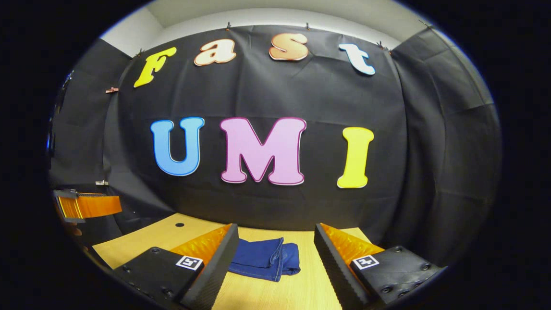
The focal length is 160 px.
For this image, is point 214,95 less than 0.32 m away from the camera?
No

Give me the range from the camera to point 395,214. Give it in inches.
About 24.7 in

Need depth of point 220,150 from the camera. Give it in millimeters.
About 661 mm

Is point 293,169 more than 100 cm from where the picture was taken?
No

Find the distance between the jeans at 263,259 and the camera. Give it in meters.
About 0.454 m

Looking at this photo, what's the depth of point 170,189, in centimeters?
About 70.5 cm

